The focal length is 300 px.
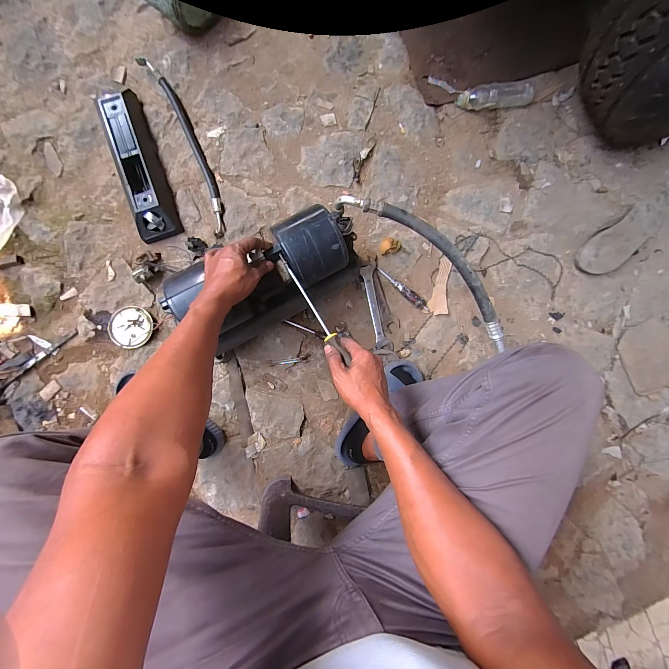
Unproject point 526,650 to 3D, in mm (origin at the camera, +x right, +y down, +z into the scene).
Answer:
(155, 253, 238)

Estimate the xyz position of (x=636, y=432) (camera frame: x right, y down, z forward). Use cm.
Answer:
(81.9, 26.5, 80.3)

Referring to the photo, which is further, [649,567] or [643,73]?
[649,567]

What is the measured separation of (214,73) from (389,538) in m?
1.13

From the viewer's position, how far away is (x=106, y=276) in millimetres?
753

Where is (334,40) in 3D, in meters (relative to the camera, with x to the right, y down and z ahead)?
(-0.001, -0.800, 0.806)

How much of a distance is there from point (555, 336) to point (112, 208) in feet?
4.06

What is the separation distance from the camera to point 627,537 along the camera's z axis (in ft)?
2.52

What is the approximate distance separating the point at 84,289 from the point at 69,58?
611 millimetres

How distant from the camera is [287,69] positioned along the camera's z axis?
808mm

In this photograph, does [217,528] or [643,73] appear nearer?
[217,528]

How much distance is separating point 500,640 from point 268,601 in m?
0.23

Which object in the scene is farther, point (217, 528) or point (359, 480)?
point (359, 480)

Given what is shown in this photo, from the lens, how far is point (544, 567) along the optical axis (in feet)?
2.52

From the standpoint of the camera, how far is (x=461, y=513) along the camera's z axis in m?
0.33

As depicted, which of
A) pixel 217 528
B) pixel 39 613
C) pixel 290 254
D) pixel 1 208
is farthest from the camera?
pixel 1 208

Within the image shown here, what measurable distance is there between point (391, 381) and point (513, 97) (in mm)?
820

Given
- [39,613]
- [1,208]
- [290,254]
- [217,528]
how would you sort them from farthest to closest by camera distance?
[1,208] → [290,254] → [217,528] → [39,613]

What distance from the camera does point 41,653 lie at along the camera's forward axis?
150mm

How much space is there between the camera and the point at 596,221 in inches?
31.93

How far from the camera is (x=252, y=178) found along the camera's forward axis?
2.600ft

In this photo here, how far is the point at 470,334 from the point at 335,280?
1.391ft

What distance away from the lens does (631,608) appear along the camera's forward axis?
0.77m
